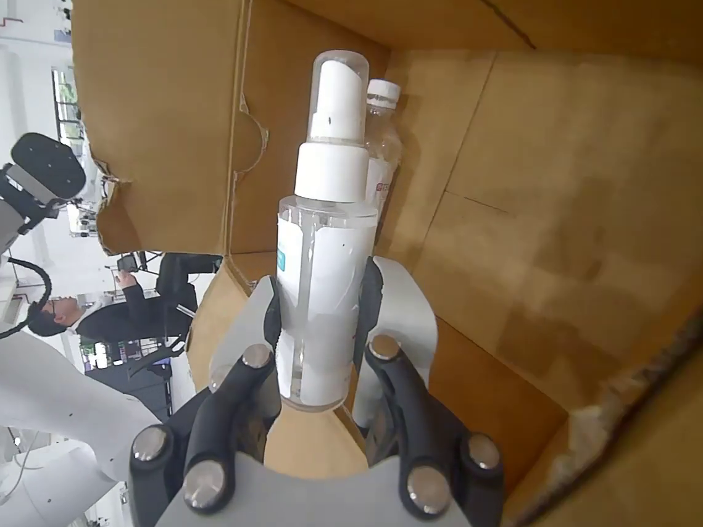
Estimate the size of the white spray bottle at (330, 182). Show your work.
Actual span ≈ 13.5 cm
Endpoints: (310, 410), (343, 51)
Span in pixels = √((343 - 310)² + (410 - 51)²) = 361 px
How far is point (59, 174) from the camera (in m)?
0.253
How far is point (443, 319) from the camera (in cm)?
28.6
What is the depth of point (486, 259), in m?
0.246
